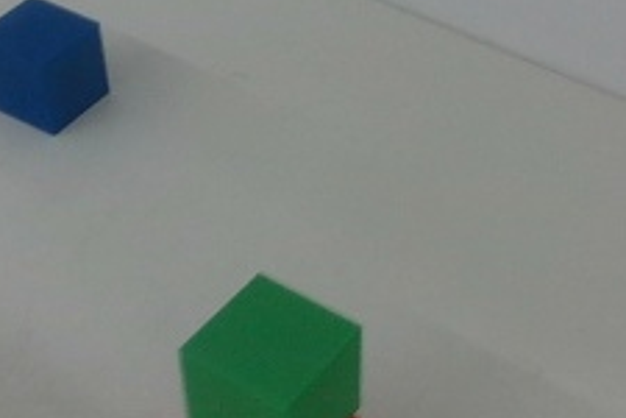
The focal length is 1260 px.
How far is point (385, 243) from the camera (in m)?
0.658
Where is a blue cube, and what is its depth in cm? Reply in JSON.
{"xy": [40, 62], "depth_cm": 67.6}
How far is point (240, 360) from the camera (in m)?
0.465
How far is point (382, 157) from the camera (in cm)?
70.5
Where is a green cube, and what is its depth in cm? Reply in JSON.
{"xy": [274, 358], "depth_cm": 46.6}
